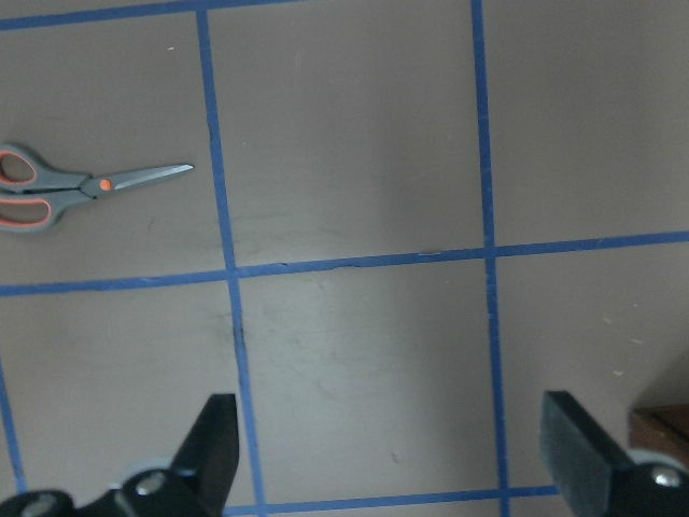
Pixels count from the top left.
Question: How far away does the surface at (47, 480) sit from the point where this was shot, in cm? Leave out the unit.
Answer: 47.9

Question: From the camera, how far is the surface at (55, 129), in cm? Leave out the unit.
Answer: 45.6

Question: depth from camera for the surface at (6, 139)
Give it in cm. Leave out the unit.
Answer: 45.1

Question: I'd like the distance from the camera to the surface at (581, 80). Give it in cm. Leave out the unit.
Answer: 43.9

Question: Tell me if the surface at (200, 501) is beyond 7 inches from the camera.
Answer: No

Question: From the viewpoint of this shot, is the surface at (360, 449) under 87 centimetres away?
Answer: Yes

